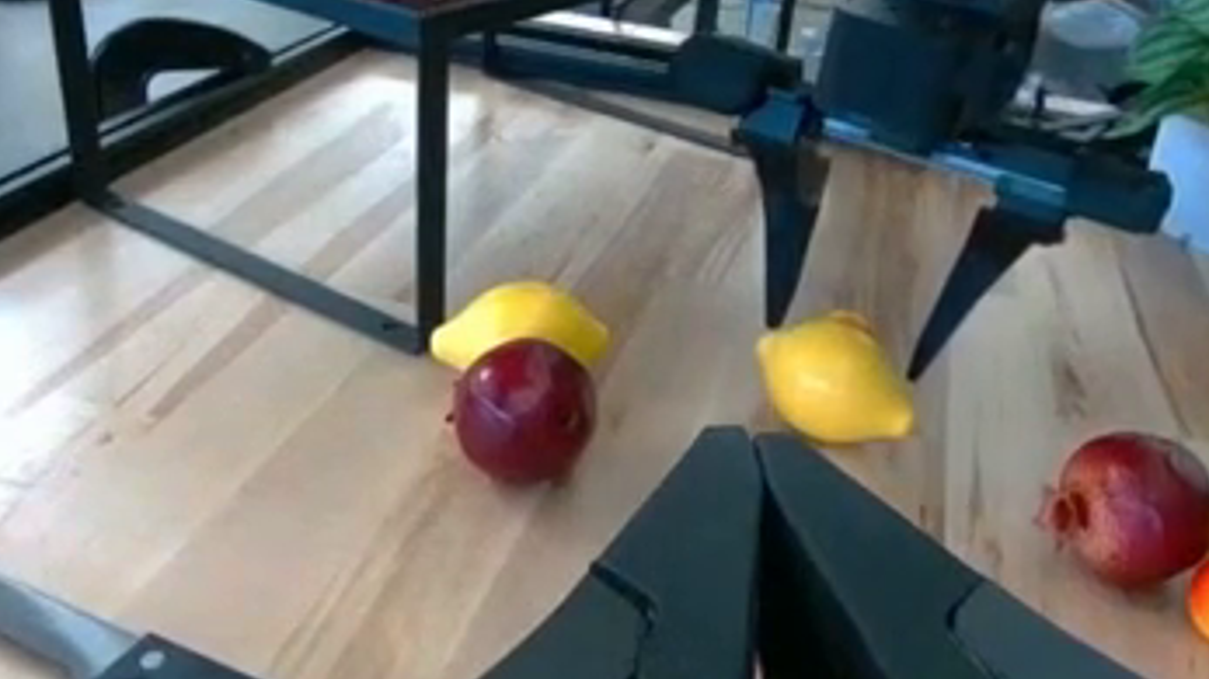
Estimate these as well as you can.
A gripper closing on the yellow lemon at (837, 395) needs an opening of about 43 mm.
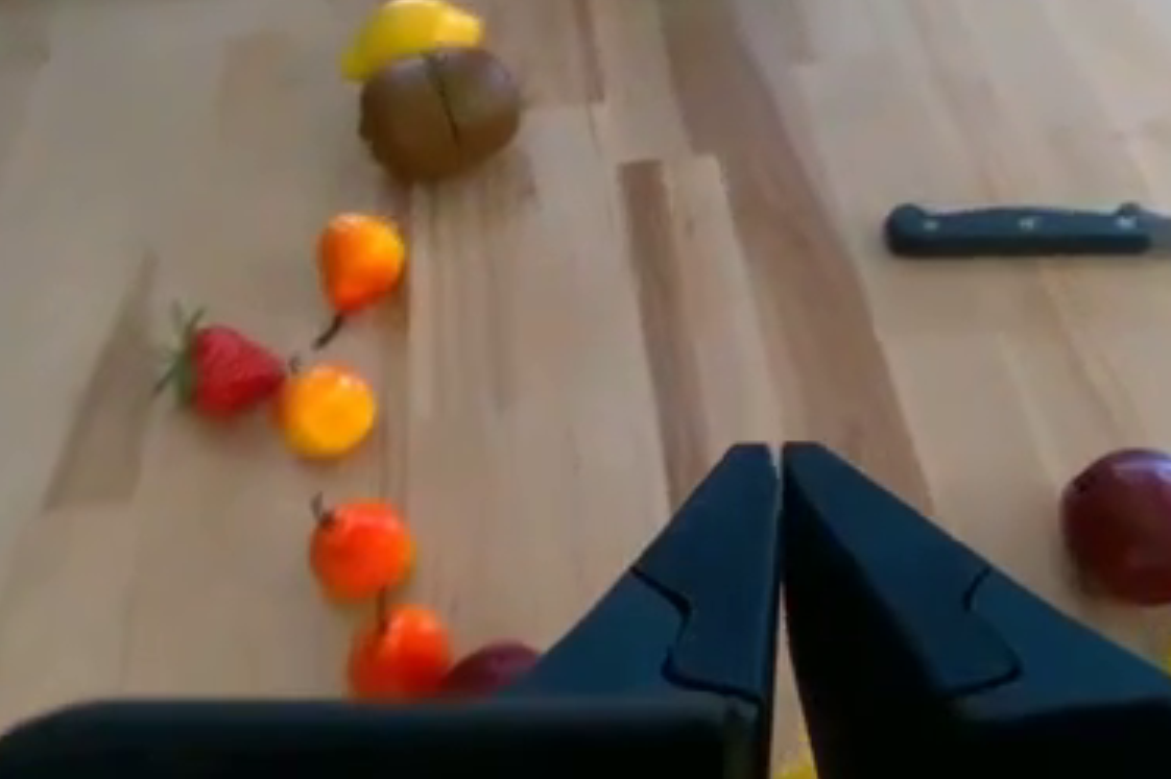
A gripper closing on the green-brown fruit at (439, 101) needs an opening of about 65 mm.
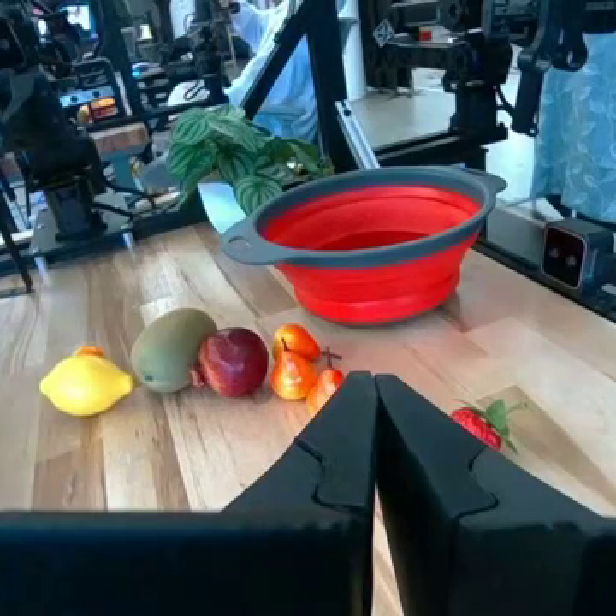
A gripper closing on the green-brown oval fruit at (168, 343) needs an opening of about 43 mm.
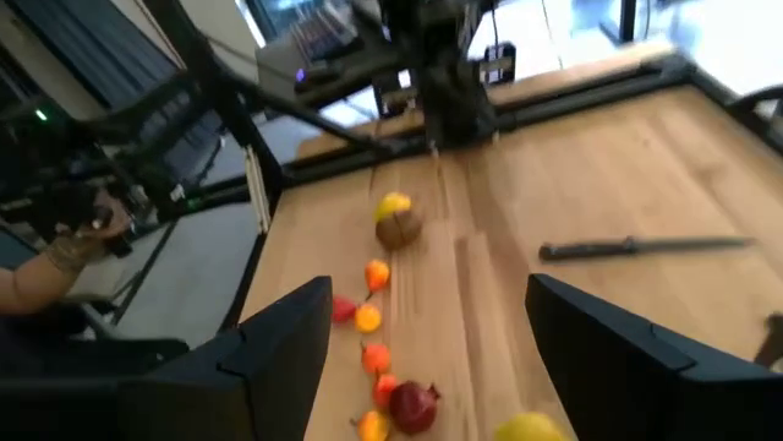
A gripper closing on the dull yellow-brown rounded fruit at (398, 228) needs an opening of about 44 mm.
